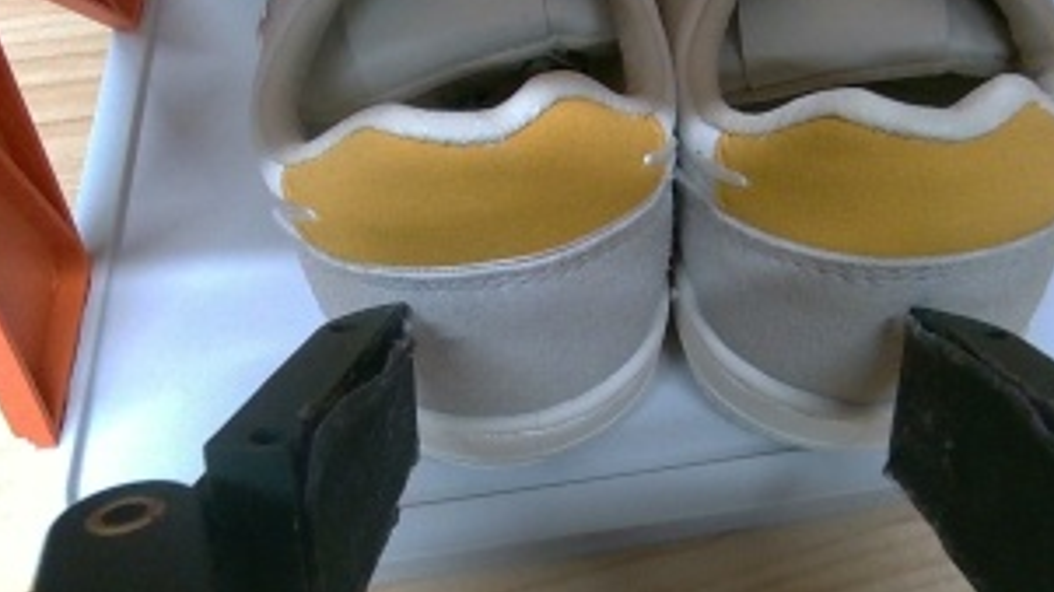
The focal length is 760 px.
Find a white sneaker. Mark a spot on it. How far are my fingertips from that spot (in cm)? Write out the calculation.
Where the fingertips would meet: at (646, 362), depth ≈ 11.4 cm
White sneaker: at (463, 78), depth ≈ 9.9 cm
Forward = object depth - fingertip depth = 9.9 - 11.4 = -1.5 cm
Right of the fingertips ≈ -2.5 cm
Down from the fingertips ≈ -3.8 cm
Distance = √(forward² + right² + down²) = √((-1.5)² + (-2.5)² + (-3.8)²) = 4.8 cm
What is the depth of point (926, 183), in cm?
8.4
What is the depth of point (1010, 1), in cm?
9.3
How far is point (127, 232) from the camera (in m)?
0.16
